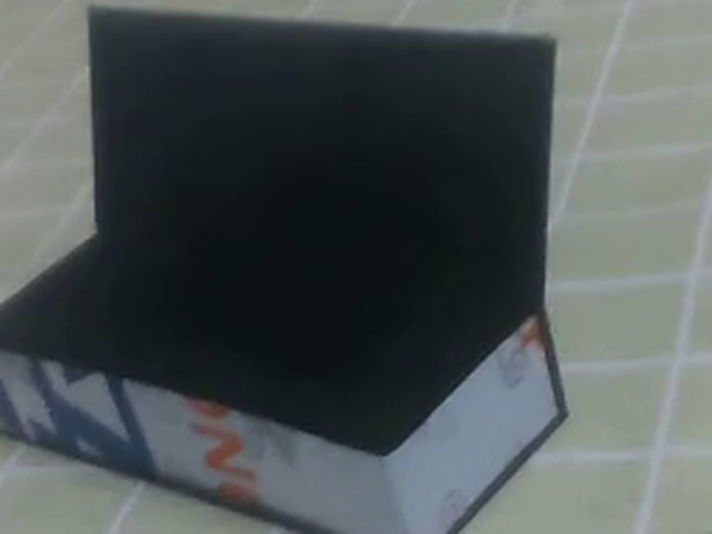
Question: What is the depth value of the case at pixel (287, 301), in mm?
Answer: Roughly 471 millimeters.

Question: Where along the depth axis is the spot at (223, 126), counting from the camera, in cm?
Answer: Its depth is about 48.2 centimeters.

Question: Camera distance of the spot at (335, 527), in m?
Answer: Maybe 0.434 meters.

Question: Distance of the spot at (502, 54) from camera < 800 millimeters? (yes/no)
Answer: Yes

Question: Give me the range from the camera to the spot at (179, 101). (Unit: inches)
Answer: The depth is 19.3 inches.

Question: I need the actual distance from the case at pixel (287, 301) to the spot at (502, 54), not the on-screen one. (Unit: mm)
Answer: approx 94 millimeters

